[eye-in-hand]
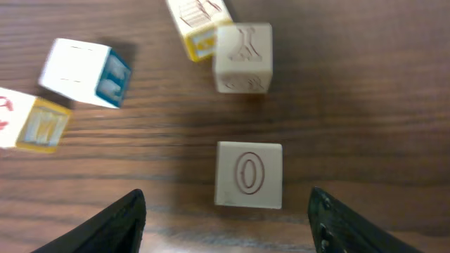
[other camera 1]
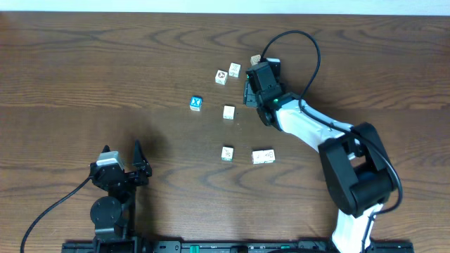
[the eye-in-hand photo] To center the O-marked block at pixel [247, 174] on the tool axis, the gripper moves 12 mm right and 6 mm up.
